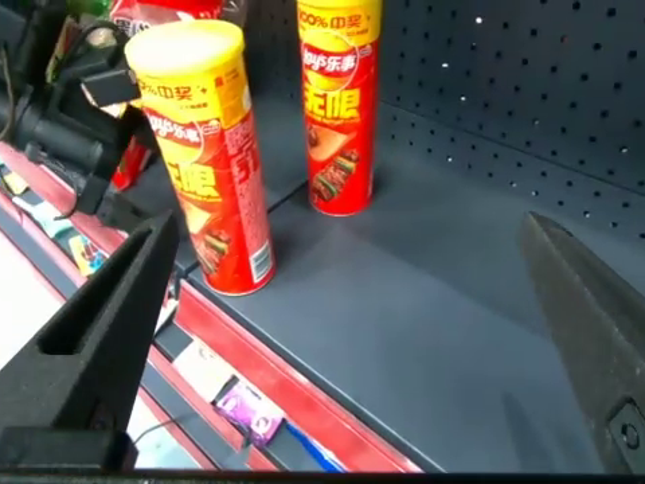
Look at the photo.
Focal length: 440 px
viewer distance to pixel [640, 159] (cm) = 37.8
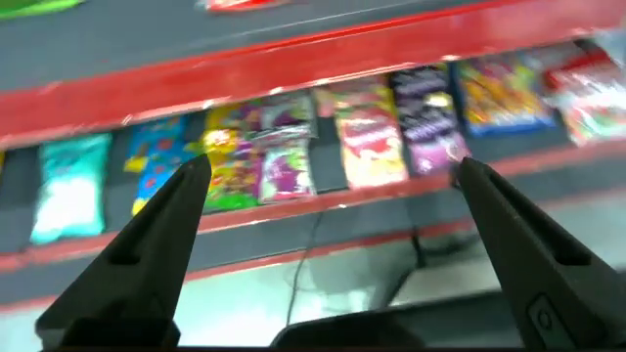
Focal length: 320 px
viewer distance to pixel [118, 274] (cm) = 7.7
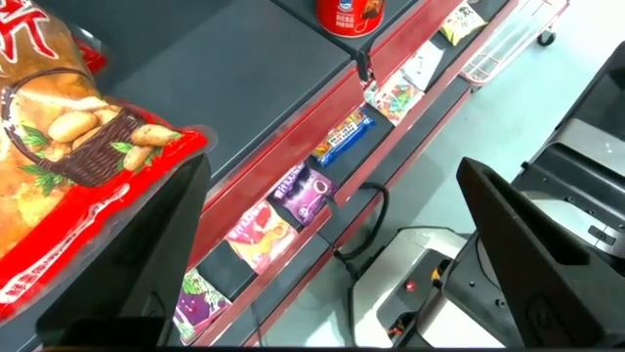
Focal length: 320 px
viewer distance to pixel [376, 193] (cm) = 111.6
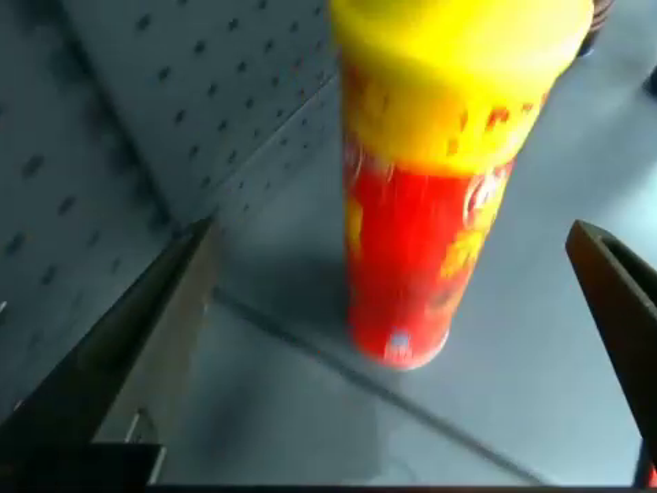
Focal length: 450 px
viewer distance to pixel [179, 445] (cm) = 25.7
